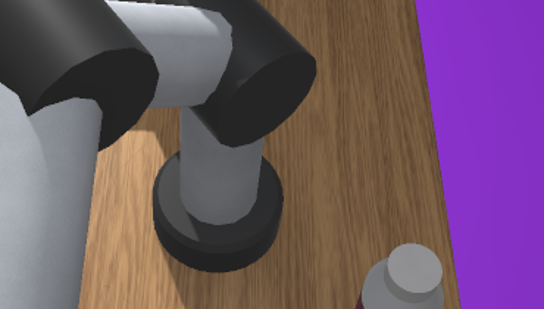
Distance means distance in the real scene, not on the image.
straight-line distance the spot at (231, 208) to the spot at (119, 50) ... 22.8 cm.
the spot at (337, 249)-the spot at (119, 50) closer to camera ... The spot at (119, 50).
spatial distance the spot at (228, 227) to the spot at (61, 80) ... 25.5 cm.
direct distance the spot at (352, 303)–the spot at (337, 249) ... 4.0 cm.
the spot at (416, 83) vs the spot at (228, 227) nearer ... The spot at (228, 227).
